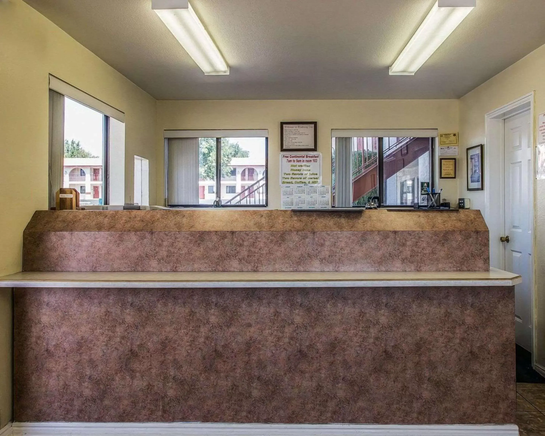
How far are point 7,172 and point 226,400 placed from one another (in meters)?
1.86

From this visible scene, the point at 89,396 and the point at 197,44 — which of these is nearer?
the point at 89,396

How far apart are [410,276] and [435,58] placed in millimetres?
2298

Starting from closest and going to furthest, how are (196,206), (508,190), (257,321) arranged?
(257,321) → (508,190) → (196,206)

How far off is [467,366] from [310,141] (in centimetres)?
325

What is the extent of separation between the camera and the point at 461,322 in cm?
211

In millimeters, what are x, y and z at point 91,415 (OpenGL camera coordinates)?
(-1055, -1155, -2166)

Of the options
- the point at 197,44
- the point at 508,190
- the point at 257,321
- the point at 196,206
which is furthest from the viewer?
the point at 196,206

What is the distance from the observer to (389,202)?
4906mm

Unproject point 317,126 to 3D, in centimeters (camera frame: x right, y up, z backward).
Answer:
(57, 117, -474)

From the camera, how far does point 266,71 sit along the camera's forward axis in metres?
3.64

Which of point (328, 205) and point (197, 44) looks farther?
point (197, 44)

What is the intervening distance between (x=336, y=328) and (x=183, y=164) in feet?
11.3

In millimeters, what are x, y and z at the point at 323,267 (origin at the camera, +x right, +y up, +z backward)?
(302, -294, -2205)

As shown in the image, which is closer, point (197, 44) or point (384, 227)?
point (384, 227)

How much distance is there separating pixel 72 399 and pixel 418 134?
4514 mm

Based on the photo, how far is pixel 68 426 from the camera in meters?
2.17

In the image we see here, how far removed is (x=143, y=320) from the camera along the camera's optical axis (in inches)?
84.9

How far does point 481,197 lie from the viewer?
4.11 meters

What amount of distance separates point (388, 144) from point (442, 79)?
1123 millimetres

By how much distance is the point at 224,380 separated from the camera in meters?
2.15

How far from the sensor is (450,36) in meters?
2.87

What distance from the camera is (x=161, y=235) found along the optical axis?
225 centimetres
